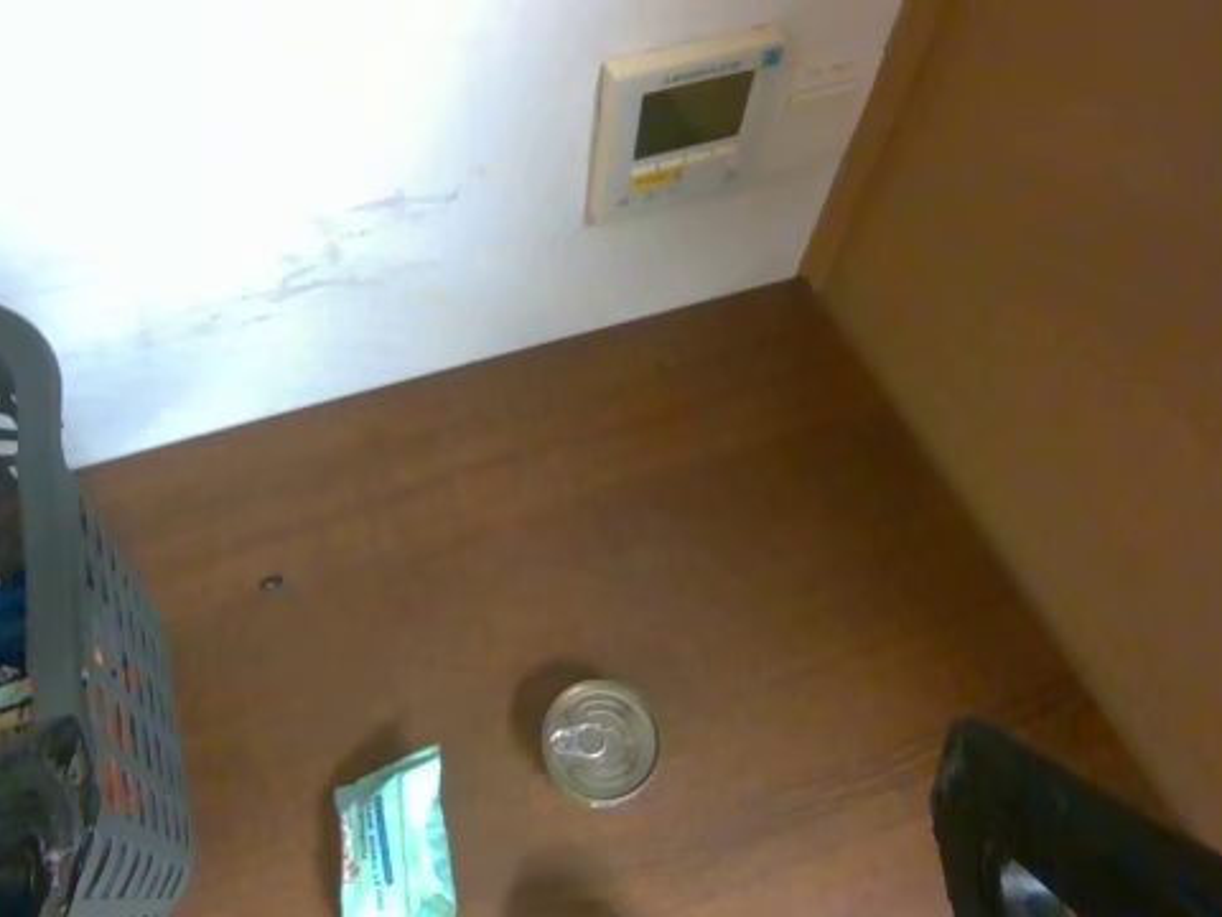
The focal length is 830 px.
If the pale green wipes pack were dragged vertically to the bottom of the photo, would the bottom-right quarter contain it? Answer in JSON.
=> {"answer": "no"}
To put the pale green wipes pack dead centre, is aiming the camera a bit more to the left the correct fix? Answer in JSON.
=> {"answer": "yes"}
